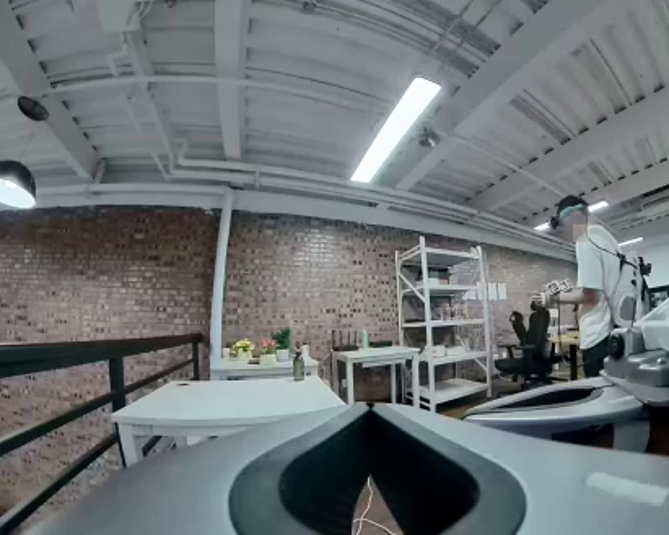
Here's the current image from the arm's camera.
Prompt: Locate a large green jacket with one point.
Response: Not in this picture.

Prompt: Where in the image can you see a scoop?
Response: No scoop in view.

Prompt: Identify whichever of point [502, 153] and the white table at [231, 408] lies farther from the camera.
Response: point [502, 153]

